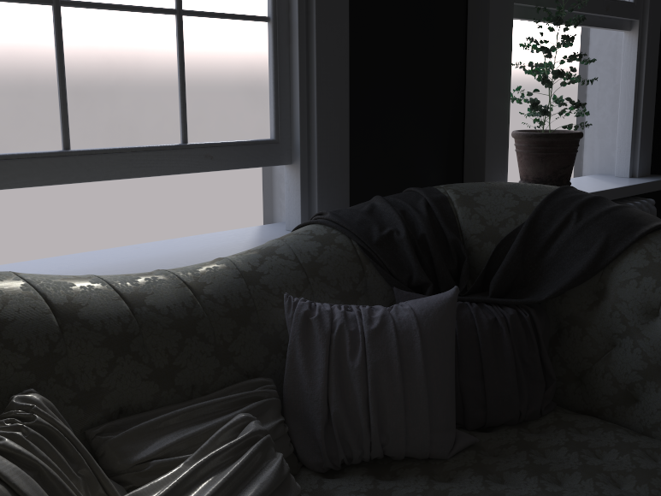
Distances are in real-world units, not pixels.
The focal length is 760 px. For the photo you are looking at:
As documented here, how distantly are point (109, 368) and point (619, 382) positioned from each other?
5.07ft

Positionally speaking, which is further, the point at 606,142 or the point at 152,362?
the point at 606,142

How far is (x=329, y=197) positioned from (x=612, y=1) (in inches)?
97.6

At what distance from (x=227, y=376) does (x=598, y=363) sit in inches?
47.1

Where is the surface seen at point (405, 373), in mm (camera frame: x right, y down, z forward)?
(208, 346, 2097)

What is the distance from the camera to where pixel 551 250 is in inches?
99.0

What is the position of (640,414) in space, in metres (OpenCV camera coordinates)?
(0.97, 0.52, 2.35)

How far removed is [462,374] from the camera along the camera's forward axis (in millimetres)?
2286

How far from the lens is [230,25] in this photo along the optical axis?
108 inches

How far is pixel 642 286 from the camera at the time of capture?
7.68 ft

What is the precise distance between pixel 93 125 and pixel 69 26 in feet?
1.02

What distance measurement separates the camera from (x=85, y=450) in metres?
1.62

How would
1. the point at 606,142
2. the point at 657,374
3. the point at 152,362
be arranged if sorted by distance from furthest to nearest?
1. the point at 606,142
2. the point at 657,374
3. the point at 152,362

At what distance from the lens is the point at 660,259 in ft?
7.71

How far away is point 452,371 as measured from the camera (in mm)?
2189

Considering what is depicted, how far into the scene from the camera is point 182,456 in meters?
1.81

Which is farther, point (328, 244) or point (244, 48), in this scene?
point (244, 48)

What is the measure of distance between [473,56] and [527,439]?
2096 millimetres

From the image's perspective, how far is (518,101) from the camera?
4076 mm

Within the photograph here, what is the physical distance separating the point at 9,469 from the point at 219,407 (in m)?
0.62

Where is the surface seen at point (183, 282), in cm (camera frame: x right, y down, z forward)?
(-41, 10, 215)

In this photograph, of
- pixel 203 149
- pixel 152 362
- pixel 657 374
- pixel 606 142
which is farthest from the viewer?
pixel 606 142
